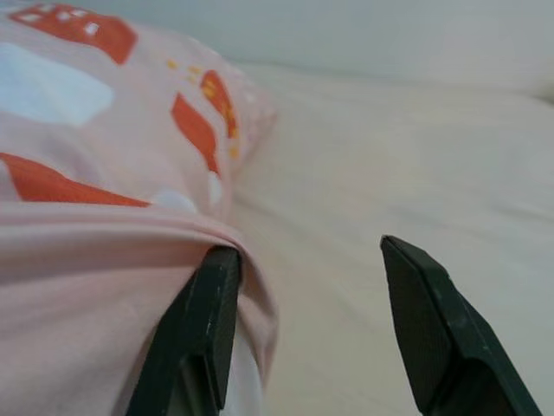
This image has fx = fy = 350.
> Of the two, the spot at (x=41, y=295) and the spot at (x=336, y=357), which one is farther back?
spot at (x=336, y=357)
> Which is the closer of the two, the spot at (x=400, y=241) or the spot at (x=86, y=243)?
spot at (x=86, y=243)
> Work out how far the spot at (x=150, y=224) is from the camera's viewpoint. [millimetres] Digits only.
96
